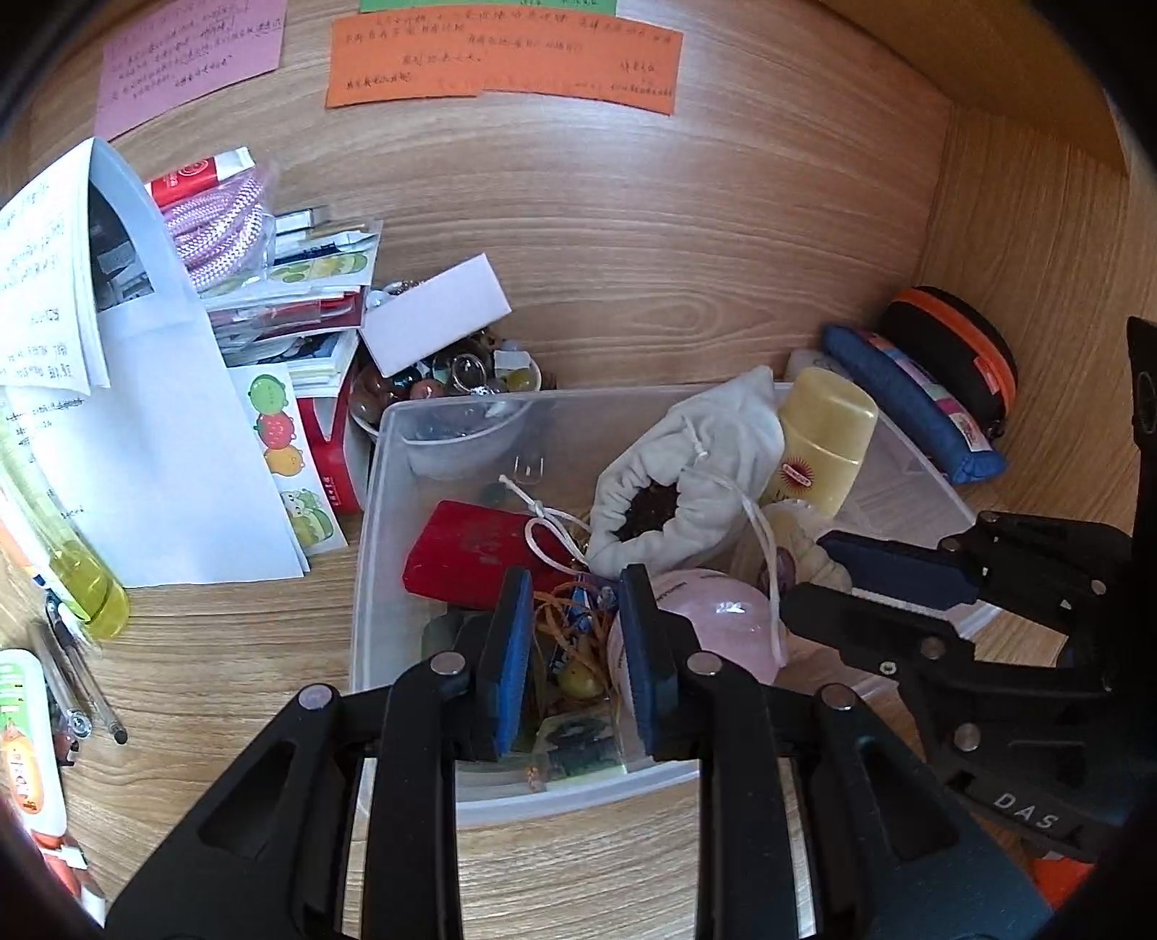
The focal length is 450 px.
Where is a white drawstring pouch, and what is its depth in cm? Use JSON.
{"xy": [716, 445], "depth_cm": 16.1}
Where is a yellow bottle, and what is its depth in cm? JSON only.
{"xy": [825, 416], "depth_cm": 15.9}
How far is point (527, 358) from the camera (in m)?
0.245
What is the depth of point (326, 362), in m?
0.158
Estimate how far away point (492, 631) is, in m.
0.089
